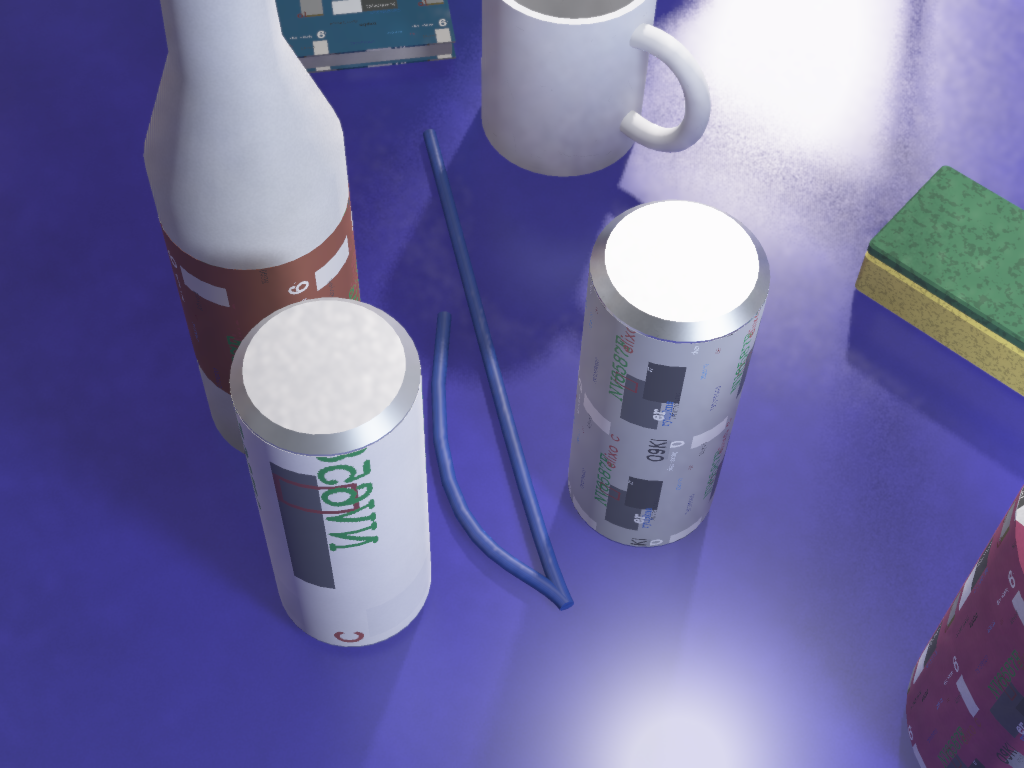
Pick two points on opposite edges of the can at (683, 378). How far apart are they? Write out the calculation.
Real span ≈ 5.1 cm
Edges: (580, 353), (740, 393)
Span in pixels = √((740 − 580)² + (393 − 353)²) = 165 px
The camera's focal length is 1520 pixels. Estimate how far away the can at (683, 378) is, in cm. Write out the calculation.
Depth = focal length × real span / span in pixels = 1520 × 5.1 / 165 = 47.0 cm
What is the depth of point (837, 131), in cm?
65.5
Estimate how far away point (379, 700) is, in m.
0.507
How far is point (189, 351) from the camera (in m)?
0.583
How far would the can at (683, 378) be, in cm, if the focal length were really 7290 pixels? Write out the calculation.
Depth = focal length × real span / span in pixels = 7290 × 5.1 / 165 = 225.3 cm
